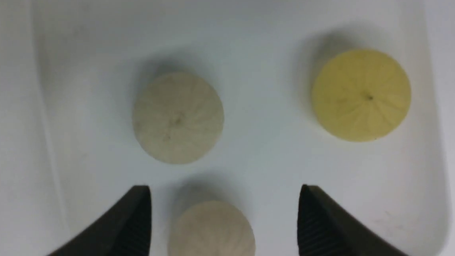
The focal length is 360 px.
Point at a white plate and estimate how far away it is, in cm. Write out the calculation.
Position in the image: (244, 27)
Edges: (47, 113), (436, 112)
Apparent span = √((436 - 47)² + (113 - 112)²) = 389 px
Real span ≈ 26.1 cm
Distance from the camera = focal length × real span / apparent span = 360 × 26.1 / 389 = 24.2 cm
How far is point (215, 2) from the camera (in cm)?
23.1
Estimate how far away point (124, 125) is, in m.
0.229
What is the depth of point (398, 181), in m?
0.249
